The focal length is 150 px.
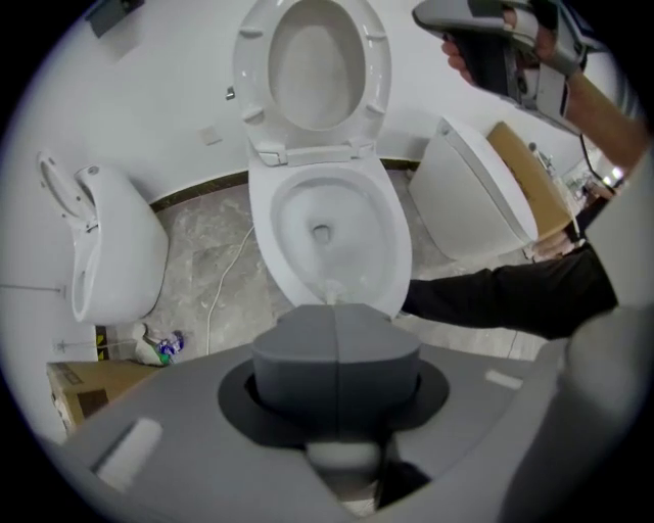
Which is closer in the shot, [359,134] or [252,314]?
[359,134]

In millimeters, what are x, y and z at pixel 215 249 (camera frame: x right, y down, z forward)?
(-582, -49, 674)

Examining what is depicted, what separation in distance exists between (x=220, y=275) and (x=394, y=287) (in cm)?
73.7

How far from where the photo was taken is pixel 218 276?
636 mm

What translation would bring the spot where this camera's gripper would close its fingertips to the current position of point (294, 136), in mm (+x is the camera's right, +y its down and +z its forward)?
(-95, -358, 206)

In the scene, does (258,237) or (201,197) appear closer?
(258,237)

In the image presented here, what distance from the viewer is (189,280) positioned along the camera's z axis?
0.609 metres

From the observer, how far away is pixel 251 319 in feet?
1.954

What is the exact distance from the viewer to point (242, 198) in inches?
30.85

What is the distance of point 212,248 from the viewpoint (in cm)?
67.4

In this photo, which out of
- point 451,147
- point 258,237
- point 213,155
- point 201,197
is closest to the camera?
point 258,237

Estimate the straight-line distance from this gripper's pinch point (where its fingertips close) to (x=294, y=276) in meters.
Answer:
0.184

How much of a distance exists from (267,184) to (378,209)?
0.303 meters

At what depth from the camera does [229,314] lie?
1.934 ft

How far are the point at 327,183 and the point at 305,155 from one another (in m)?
0.127

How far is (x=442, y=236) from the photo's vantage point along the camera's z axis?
0.731m

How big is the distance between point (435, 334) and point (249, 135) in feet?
3.472

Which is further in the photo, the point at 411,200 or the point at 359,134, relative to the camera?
the point at 411,200

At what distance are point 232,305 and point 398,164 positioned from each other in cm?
131.0

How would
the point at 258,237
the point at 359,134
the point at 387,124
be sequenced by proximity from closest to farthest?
the point at 258,237 → the point at 359,134 → the point at 387,124

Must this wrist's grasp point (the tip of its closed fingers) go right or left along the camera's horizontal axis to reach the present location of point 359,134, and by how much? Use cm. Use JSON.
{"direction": "right", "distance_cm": 7.2}

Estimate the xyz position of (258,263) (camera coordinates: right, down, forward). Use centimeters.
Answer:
(-33.5, 1.7, 67.7)

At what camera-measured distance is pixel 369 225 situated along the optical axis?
46.7cm

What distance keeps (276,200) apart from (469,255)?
0.915m

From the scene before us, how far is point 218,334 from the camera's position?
0.553 m

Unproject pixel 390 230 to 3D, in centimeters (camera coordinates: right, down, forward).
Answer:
(14.8, -7.1, 35.7)

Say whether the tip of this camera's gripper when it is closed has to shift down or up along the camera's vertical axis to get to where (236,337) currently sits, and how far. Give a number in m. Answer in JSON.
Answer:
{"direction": "down", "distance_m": 0.283}
